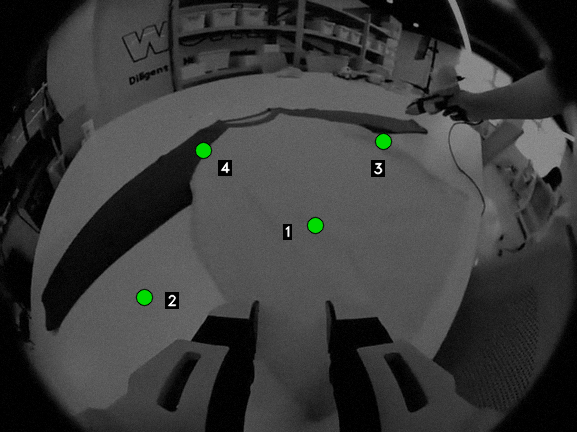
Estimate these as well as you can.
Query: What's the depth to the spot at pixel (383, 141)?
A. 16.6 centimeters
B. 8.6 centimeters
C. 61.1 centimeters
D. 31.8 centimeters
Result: D
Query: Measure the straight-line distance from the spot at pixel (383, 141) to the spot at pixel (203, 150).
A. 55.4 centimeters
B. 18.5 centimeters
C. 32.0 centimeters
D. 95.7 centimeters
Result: C
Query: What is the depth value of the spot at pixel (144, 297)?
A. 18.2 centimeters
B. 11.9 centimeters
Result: B
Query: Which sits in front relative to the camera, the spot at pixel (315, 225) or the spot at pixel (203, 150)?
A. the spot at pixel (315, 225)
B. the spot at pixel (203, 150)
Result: A
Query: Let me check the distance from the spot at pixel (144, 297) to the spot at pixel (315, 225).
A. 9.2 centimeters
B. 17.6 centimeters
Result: B
